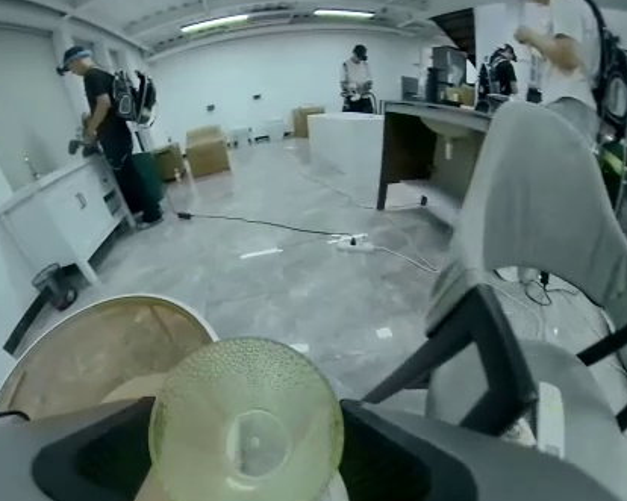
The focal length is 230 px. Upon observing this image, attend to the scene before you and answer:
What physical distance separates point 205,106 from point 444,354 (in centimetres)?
628.8

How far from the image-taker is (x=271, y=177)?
2.690 m

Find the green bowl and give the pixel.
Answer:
(247, 433)

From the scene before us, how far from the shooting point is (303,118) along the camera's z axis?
16.666 feet

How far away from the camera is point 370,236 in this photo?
4.953ft

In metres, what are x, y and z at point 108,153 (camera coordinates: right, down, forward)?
(-1.610, -0.908, 1.387)

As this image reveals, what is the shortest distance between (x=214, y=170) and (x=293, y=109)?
10.778 feet

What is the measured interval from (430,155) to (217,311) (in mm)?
1769

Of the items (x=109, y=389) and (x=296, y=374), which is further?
(x=109, y=389)

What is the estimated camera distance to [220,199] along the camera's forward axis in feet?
7.307

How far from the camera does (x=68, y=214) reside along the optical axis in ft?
3.220

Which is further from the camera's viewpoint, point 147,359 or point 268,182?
point 268,182

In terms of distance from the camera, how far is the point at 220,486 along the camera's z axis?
0.179ft

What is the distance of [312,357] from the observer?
2.625ft

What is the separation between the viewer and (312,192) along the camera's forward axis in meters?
2.186

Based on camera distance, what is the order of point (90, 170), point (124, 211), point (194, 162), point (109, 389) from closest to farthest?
point (109, 389) → point (90, 170) → point (124, 211) → point (194, 162)

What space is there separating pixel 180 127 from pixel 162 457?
6302mm

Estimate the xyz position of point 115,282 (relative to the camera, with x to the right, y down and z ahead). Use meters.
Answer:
(-1.292, 0.171, 1.146)
